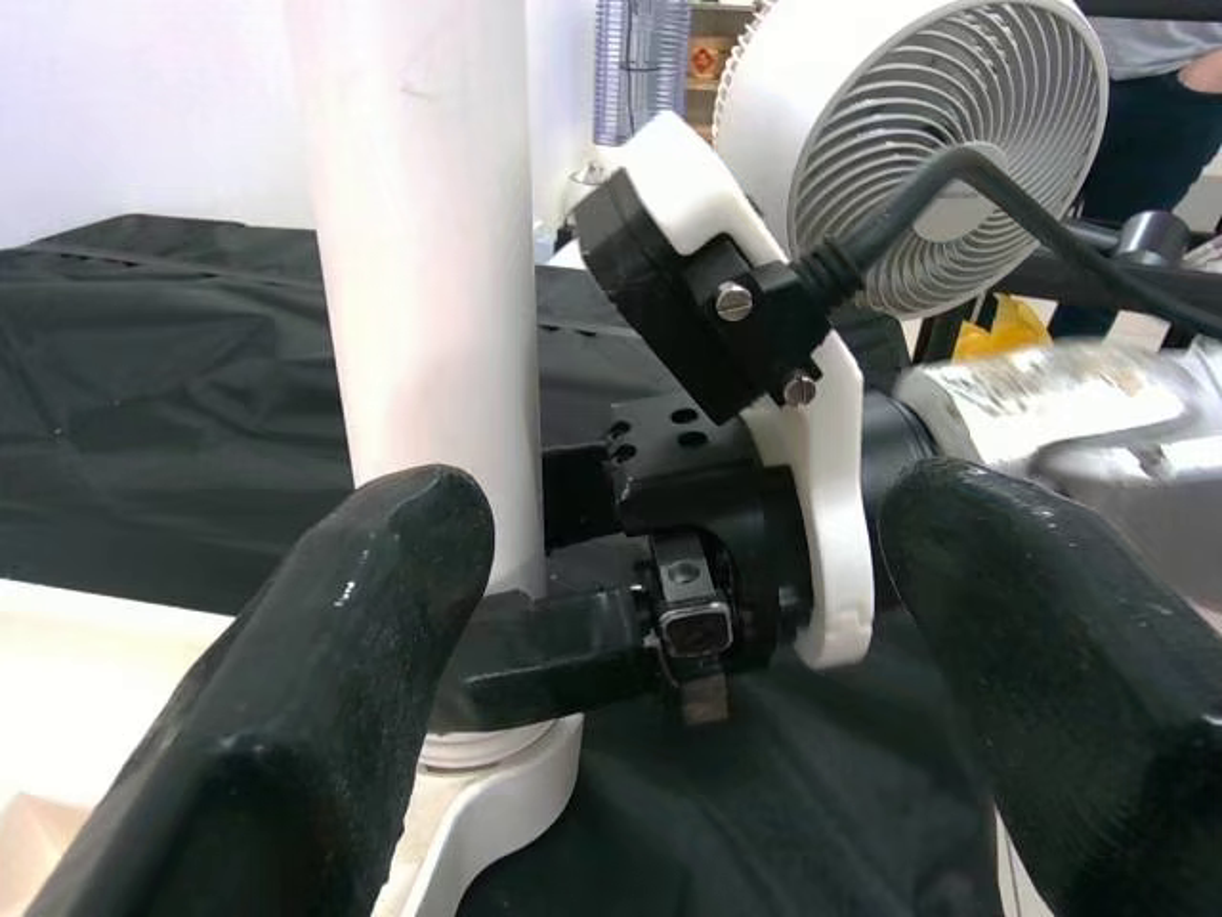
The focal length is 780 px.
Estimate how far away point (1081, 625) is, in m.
0.065
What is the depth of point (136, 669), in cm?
19.2
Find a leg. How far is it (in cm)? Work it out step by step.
Pixel: (411, 251)
Edge pixels: (327, 299), (535, 292)
Size in pixels = √((535 − 327)² + (299 − 292)²) = 208 px
True size ≈ 4.3 cm
Depth = focal length × true size / size in pixels = 780 × 4.3 / 208 = 16.1 cm
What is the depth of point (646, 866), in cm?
18.9
